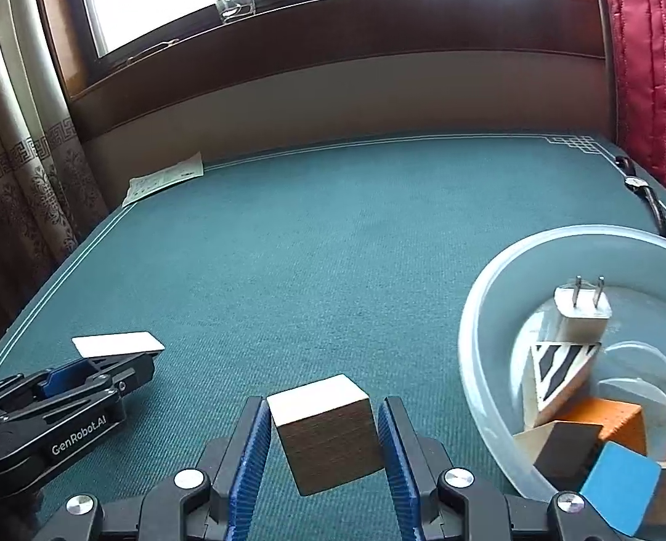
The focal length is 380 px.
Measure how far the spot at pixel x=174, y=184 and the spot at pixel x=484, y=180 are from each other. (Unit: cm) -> roughly 45.8 cm
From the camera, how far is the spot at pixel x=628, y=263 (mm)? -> roughly 212 mm
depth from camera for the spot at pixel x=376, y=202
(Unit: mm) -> roughly 373 mm
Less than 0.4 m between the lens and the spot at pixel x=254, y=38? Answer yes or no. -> no
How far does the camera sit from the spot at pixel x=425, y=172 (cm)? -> roughly 41.1 cm
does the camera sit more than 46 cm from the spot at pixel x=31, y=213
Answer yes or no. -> yes
